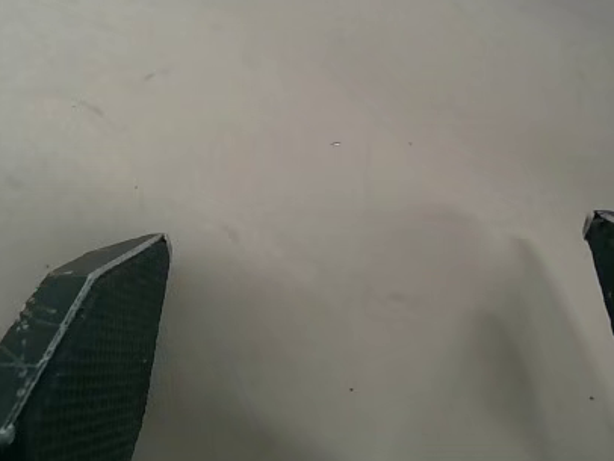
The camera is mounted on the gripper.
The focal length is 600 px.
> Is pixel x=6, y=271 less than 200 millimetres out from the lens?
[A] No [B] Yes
[B] Yes
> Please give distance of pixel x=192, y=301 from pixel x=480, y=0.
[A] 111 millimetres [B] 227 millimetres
[A] 111 millimetres
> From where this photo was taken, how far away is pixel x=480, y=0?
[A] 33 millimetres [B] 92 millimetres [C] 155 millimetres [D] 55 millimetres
[C] 155 millimetres
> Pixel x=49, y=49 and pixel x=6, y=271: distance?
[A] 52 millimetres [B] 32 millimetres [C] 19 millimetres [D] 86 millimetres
[A] 52 millimetres
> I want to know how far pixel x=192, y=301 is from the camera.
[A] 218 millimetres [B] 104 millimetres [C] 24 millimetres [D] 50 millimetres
[B] 104 millimetres
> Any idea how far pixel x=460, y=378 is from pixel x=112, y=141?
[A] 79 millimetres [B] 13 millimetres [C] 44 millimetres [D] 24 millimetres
[A] 79 millimetres
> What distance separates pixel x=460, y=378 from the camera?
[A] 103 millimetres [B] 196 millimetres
[A] 103 millimetres
